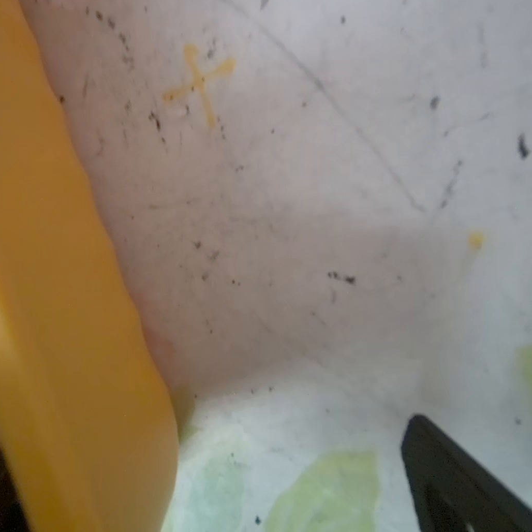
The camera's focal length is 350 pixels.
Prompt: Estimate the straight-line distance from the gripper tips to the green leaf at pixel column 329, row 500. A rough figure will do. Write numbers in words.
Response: Five centimetres

